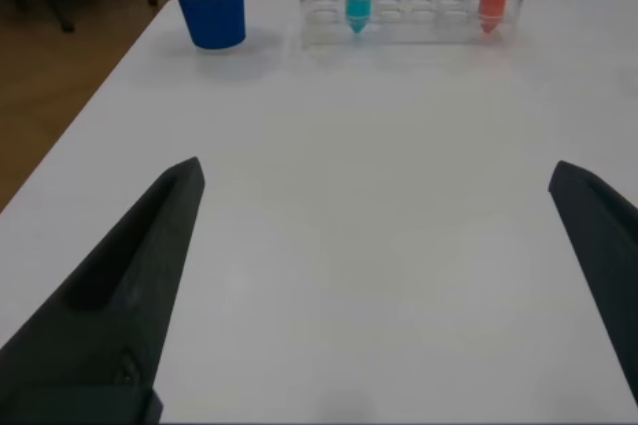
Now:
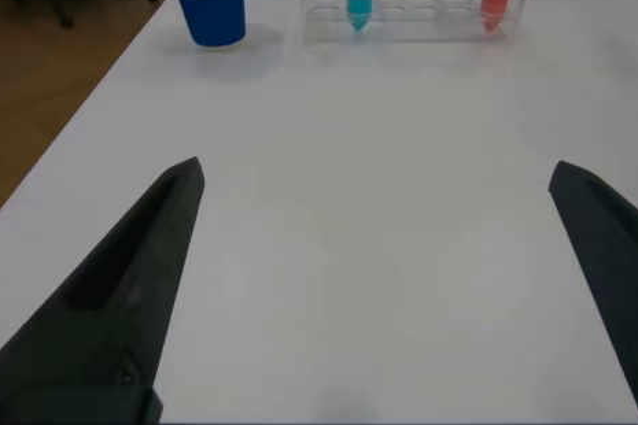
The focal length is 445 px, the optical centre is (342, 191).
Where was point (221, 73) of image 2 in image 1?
[221, 76]
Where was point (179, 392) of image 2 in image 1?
[179, 392]
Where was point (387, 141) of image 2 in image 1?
[386, 143]
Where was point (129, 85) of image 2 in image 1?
[130, 88]
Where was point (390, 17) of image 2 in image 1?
[388, 19]
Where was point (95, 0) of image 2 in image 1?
[95, 4]
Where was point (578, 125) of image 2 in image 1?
[575, 126]
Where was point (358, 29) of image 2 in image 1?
[357, 31]
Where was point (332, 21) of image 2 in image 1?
[331, 23]
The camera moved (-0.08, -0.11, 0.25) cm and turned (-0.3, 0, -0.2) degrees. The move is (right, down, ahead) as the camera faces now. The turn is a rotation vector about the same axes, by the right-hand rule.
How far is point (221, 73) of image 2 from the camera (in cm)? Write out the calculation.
Match in image 1: (221, 76)
Lens distortion: small
Corrected for the turn = (221, 76) rotated by (0.3, 0, 0.2) degrees = (221, 73)
Disparity in x = 221 - 221 = 0 px, too small to triangulate
Depth by eye ≈ 44.7 cm
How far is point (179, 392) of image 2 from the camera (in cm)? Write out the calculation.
Match in image 1: (179, 392)
Lens distortion: small
Corrected for the turn = (179, 392) rotated by (0.3, 0, 0.2) degrees = (179, 389)
Disparity in y = 389 - 392 = -3 px, too small to triangulate
Depth by eye ≈ 22.2 cm
